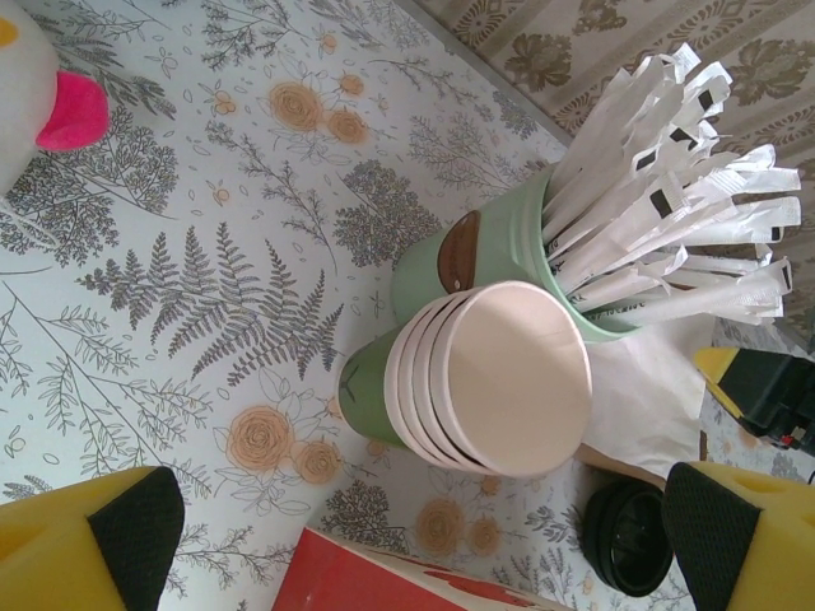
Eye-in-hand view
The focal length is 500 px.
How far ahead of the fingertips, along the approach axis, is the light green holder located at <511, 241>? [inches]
7.2

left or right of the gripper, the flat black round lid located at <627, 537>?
right

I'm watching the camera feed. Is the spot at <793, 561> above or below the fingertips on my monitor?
below

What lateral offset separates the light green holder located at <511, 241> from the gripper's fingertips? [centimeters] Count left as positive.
-5.0

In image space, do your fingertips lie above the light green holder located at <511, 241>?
no

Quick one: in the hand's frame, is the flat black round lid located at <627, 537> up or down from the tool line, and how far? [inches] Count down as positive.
11.6

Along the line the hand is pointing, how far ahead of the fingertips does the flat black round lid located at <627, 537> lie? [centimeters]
22.7

